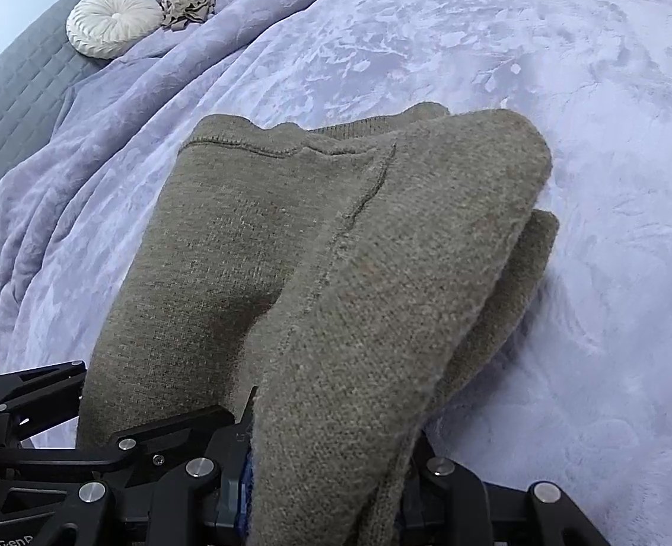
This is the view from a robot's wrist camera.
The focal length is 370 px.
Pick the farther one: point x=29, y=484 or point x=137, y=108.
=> Probably point x=137, y=108.
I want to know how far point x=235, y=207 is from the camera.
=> About 16.9 cm.
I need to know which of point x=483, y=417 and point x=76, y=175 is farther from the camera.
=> Point x=76, y=175 is the more distant one.
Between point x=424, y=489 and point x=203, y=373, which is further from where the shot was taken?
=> Point x=203, y=373.
